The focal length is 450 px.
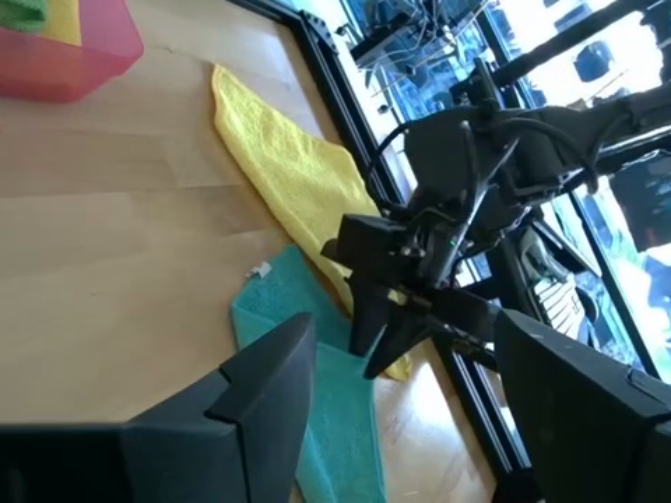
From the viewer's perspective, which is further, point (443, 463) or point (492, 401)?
point (492, 401)

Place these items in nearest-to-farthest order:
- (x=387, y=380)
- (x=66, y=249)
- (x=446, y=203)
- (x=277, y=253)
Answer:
(x=66, y=249)
(x=446, y=203)
(x=277, y=253)
(x=387, y=380)

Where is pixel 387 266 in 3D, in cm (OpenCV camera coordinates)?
(4.2, 1.2, 35.6)

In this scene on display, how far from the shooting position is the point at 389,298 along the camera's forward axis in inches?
14.94

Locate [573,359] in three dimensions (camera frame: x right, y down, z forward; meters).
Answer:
(0.040, 0.018, 0.074)

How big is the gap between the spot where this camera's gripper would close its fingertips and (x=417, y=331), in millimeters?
282

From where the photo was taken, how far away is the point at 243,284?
1.296 feet

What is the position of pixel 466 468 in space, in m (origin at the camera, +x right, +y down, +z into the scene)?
(0.167, 0.278, 0.566)

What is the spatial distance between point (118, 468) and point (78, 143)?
0.345 metres

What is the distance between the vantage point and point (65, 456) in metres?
0.036

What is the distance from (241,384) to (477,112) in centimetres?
30.2

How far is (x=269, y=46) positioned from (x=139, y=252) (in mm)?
381

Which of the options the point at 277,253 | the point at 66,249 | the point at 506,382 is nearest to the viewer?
the point at 506,382

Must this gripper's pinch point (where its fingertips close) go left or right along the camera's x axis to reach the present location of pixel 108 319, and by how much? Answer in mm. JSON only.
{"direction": "left", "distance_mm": 159}

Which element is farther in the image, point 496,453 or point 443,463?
point 496,453

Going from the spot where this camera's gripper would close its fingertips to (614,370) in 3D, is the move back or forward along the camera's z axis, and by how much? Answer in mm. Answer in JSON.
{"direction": "back", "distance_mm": 38}

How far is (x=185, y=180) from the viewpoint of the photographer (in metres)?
0.390

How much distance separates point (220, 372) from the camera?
7.4 cm

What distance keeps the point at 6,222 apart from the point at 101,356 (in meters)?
0.094

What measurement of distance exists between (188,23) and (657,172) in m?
0.953

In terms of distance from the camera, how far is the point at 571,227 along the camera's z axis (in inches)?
47.96

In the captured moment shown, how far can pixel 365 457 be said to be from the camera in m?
0.409

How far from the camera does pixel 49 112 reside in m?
0.318

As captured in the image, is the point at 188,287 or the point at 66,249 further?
the point at 188,287

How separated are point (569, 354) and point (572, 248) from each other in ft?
3.941

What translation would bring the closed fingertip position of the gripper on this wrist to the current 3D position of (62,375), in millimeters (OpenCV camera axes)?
(-169, 49, 150)

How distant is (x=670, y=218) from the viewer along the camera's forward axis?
3.382 ft
